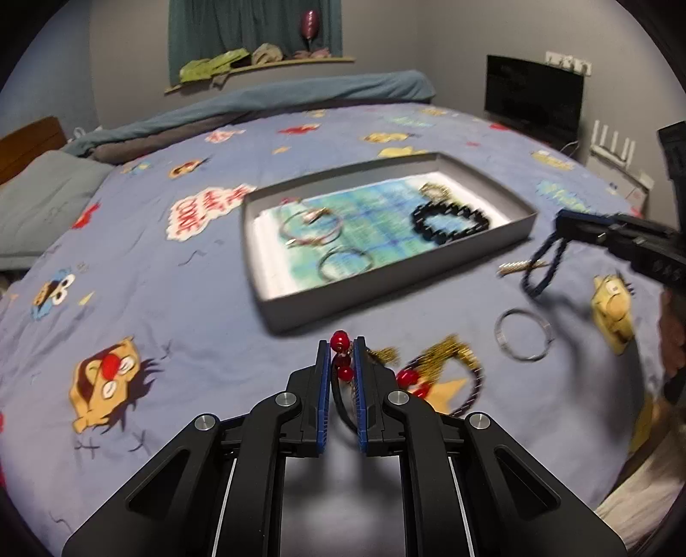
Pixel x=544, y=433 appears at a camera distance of 0.111 m.
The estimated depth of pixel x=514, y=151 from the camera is 0.505 m.
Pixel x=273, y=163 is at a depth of 0.461 m.
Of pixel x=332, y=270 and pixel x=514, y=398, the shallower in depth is pixel x=514, y=398.
